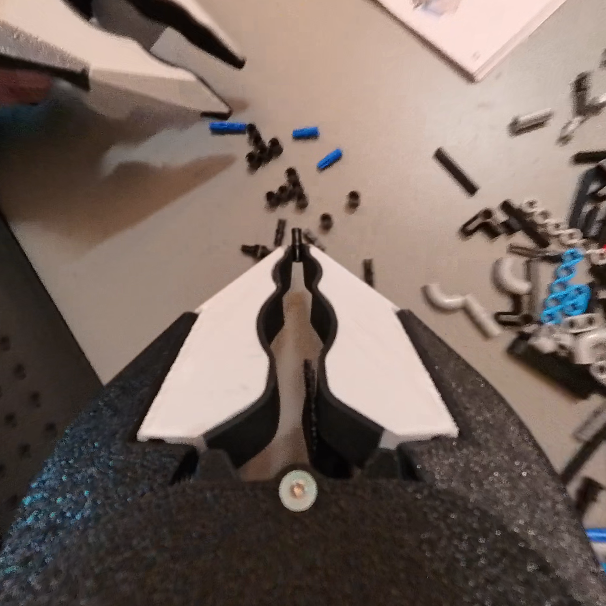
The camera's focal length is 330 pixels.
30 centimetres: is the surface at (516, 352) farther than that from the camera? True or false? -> False.
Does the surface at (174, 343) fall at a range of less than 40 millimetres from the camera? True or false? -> False.
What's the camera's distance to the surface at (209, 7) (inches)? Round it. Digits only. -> 8
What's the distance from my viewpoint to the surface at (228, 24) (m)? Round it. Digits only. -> 0.20
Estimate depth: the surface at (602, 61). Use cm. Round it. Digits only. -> 16
